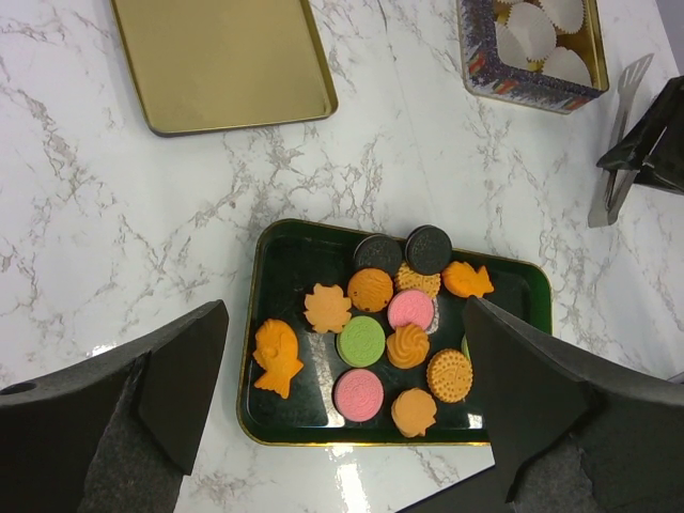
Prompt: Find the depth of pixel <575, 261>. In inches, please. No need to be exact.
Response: Around 20 inches.

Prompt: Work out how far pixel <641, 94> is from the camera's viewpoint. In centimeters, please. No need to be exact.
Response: It's roughly 61 centimeters from the lens.

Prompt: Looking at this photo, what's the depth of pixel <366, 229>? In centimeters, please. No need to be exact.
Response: Roughly 41 centimeters.

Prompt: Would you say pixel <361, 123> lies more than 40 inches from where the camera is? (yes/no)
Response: No

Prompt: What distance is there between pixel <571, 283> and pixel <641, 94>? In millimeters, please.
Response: Around 339 millimeters, point to point.

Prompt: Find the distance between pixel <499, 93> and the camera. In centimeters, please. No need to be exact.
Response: Pixel <499, 93> sits about 48 centimeters away.

